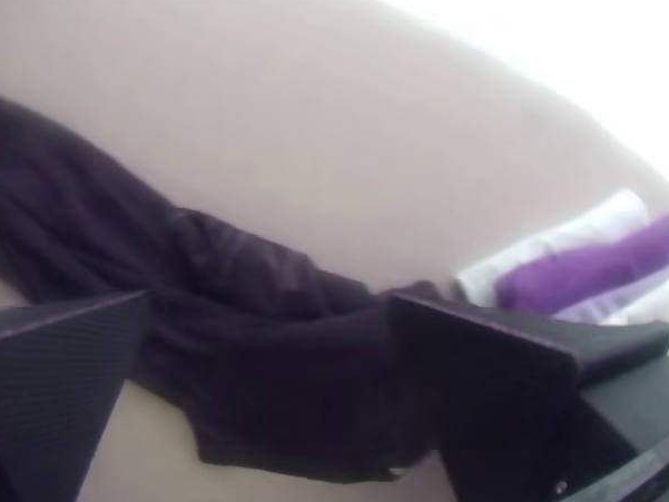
Point column 240, row 265 sits 268 millimeters from the camera.
The distance separating point column 263, row 71 and point column 543, row 167 is roughly 266 millimeters.
Taking depth into account, point column 55, row 295 and point column 420, row 135 are 365 millimeters apart.
A string stretched from point column 240, row 265 to point column 60, row 183 would measure 196 millimeters.
Measured from the camera, point column 163, row 262 is 283 millimeters away.
